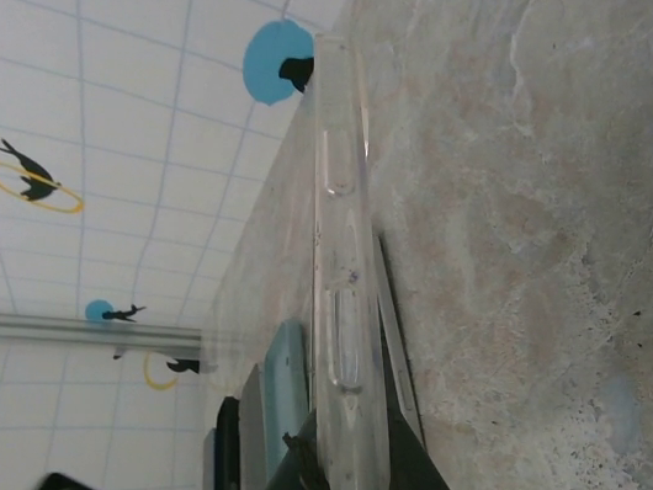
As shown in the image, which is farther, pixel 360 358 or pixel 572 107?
pixel 572 107

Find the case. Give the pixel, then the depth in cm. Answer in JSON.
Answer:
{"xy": [341, 270], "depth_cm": 9.5}

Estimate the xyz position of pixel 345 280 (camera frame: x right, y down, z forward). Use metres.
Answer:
(0.004, 0.007, 0.094)

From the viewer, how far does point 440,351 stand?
19.6cm

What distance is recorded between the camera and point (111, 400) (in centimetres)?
77.6

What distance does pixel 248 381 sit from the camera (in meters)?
0.441

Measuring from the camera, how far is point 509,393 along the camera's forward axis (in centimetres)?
15.7

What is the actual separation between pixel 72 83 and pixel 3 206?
0.704ft

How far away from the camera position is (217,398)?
61.6 cm

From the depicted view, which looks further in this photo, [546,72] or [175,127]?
[175,127]

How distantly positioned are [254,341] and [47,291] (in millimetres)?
420

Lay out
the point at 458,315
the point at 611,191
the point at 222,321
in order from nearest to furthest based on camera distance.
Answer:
the point at 611,191 → the point at 458,315 → the point at 222,321

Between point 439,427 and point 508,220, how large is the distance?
0.283ft

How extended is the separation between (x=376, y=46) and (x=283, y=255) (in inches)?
7.65

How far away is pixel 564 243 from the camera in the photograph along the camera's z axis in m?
0.146

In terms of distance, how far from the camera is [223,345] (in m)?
0.633

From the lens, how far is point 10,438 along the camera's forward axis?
2.289 feet

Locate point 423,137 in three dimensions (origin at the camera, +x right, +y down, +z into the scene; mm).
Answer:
(47, -53, 236)
